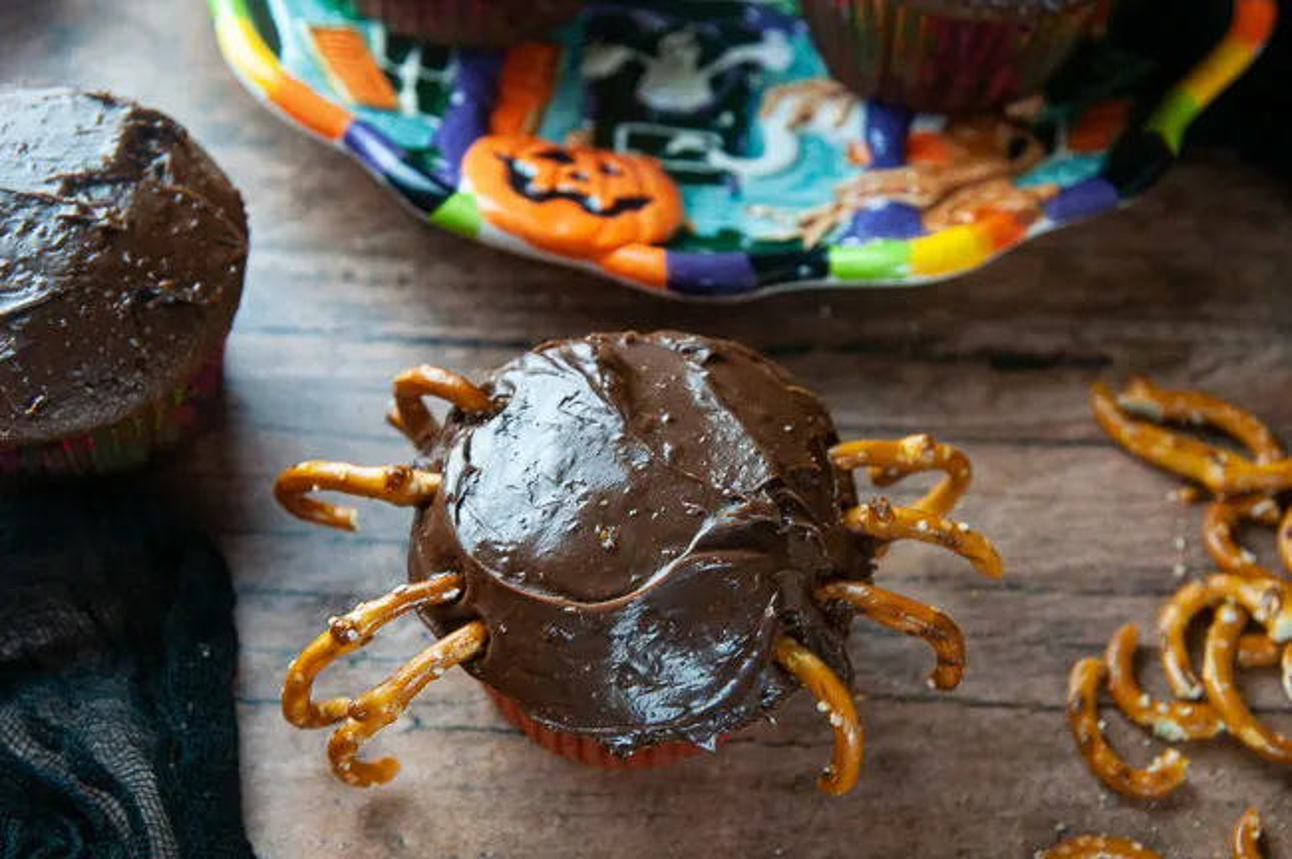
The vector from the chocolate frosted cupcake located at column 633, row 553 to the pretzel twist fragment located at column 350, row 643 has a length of 4.7 centimetres.
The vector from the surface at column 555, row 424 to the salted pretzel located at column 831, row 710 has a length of 6.4 centimetres.
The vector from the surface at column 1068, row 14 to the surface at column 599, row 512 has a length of 16.8 centimetres.
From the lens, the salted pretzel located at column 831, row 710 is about 31.9 centimetres away.
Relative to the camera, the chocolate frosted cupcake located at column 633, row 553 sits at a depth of 31.5 centimetres.
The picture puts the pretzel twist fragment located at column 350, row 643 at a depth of 31.9 centimetres.
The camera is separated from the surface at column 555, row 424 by 32.8 centimetres.
